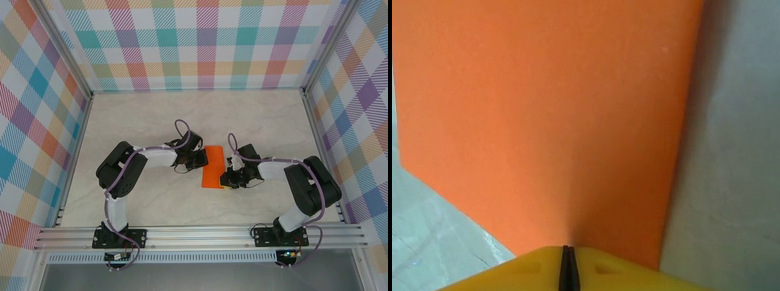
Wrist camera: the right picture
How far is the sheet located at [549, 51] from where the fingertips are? Approximately 2.0 inches
